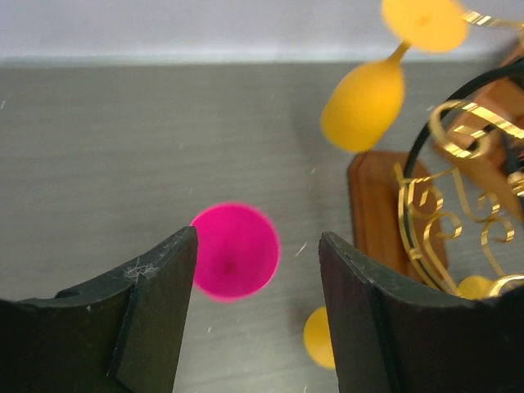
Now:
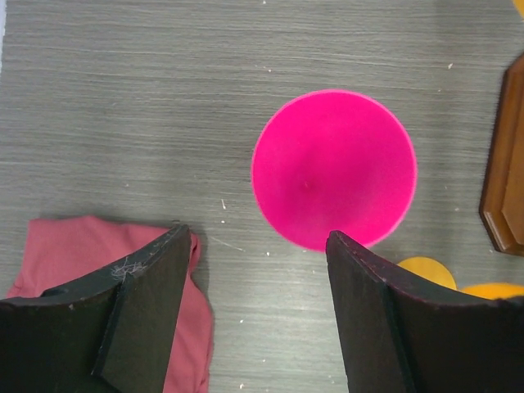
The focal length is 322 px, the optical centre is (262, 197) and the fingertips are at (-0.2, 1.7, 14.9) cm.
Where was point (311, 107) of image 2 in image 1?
[223, 213]
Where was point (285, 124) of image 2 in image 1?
[205, 224]
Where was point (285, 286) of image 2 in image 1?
[227, 355]
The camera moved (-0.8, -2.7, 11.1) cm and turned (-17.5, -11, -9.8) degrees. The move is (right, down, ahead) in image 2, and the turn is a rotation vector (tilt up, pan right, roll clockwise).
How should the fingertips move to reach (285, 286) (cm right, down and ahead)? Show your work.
In image 1: (227, 355)
Lens distortion: small
Corrected for the turn = (227, 355) rotated by (17.5, 11, 9.8) degrees = (274, 243)
Shift in y = 243 - 286 = -43 px
Pixels from centre = 243 - 197 = 46 px
Depth = (focal length × move down - pixels from centre × move ahead) / shift = (322 × (-2.7) - 46 × 11.1) / (-43) = (-869.4 - 510.6) / (-43) = -1380 / (-43) = 32.1 cm
Right of the camera = (x - centre x) × depth / focal length = (285 - 262) × 32.1 / 322 = 2.3 cm
Down from the camera = (y - centre y) × depth / focal length = (286 - 197) × 32.1 / 322 = 8.9 cm
Offset = (right, down, depth) - fingertips = (2.3, 8.9, 32.1) - (-0.2, 1.7, 14.9) = (2.5, 7.2, 17.2) cm
Between the fingers? no
